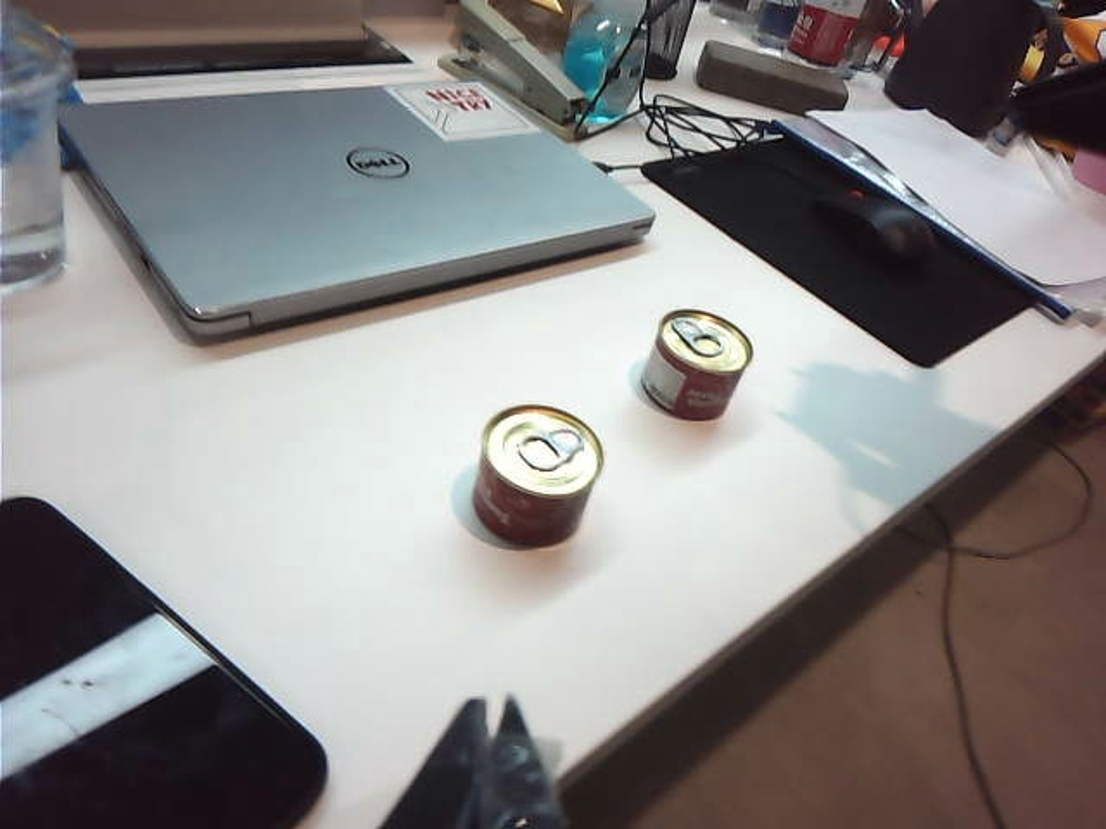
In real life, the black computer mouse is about 0.099 m long.
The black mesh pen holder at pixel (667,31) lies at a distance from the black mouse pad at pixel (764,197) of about 0.275 m.
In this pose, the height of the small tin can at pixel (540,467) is 0.038 m.
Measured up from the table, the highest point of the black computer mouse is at 0.032 m.
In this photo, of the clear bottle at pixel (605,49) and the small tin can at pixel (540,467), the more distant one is the clear bottle.
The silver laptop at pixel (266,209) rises 0.022 m from the table.
